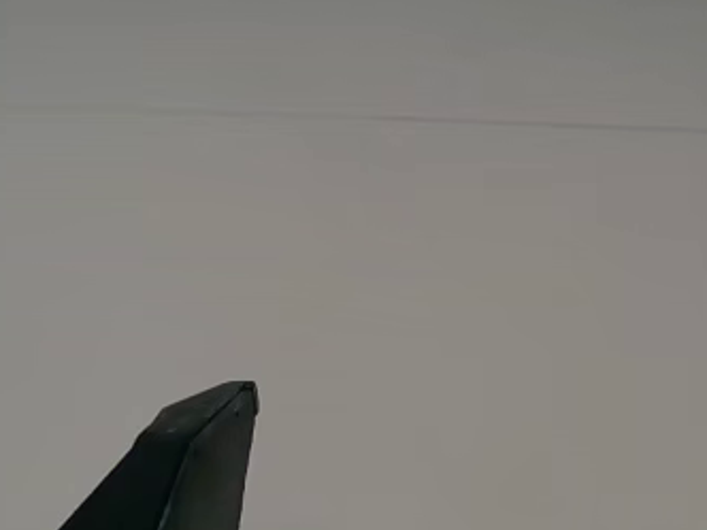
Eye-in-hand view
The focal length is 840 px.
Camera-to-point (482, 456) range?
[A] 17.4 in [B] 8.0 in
[B] 8.0 in
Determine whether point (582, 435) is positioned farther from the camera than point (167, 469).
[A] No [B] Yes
[B] Yes
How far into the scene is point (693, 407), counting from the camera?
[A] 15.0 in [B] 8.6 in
[B] 8.6 in
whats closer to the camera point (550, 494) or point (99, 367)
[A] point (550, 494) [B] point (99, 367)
[A] point (550, 494)
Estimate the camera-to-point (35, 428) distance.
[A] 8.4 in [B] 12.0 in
[A] 8.4 in
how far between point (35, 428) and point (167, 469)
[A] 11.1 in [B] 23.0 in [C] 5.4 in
[C] 5.4 in
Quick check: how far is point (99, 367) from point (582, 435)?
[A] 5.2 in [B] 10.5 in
[A] 5.2 in
